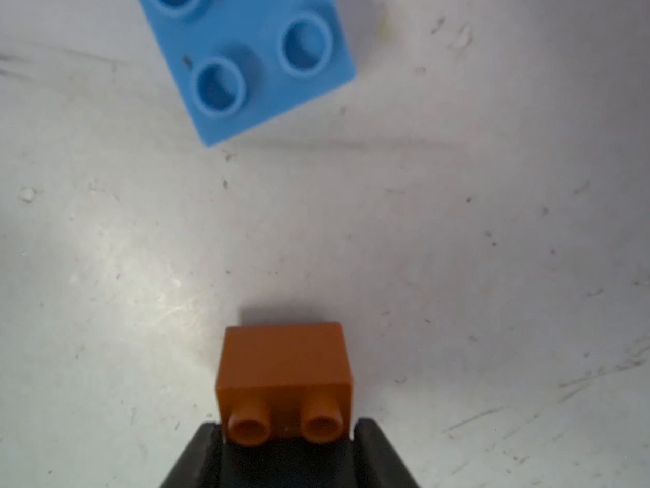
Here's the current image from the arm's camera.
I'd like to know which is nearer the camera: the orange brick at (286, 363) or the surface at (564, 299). It looks like the orange brick at (286, 363) is nearer.
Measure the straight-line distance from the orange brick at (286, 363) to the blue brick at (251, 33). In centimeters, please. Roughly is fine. My estimate is 7 centimetres.
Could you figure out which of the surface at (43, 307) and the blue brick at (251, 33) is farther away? the surface at (43, 307)
